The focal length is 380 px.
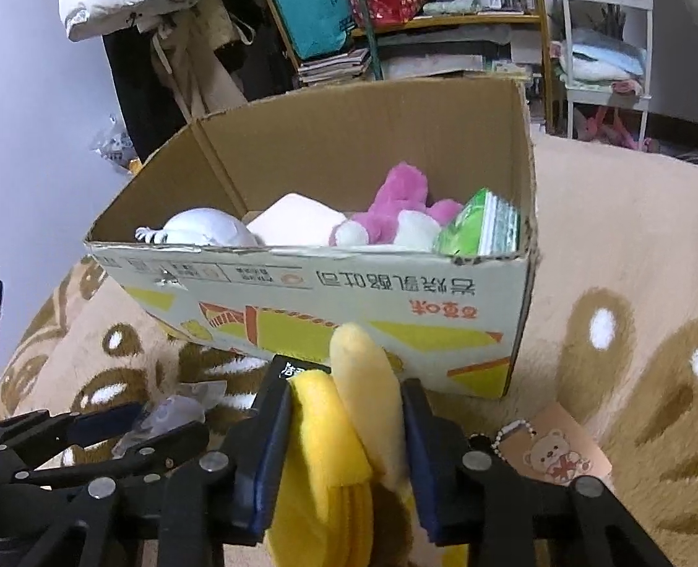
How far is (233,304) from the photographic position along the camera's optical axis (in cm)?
18.4

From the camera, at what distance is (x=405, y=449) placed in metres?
0.094

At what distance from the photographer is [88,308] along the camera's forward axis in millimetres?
354

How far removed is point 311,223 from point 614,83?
0.717 meters

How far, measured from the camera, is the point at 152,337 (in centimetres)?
28.2

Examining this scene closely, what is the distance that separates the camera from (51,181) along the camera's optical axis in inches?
35.22

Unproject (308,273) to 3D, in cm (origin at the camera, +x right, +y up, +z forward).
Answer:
(-1.5, 0.4, 13.9)

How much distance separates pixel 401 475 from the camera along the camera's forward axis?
0.297ft

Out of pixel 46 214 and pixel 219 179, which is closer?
pixel 219 179

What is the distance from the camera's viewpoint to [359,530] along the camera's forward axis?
8.1cm

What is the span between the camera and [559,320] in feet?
0.662

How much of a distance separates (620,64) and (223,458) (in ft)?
2.966

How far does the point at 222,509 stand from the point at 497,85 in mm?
227

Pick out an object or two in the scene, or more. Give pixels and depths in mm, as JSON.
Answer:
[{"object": "yellow plush toy", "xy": [328, 474], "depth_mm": 85}, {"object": "pink plush", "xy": [395, 205], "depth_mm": 229}, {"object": "green packet", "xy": [483, 227], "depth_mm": 164}]

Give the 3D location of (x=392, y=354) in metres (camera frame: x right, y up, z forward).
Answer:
(0.020, -0.032, 0.172)

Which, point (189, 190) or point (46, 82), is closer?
point (189, 190)

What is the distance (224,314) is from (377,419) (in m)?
0.130

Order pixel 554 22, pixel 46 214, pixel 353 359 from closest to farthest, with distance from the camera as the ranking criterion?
pixel 353 359, pixel 554 22, pixel 46 214
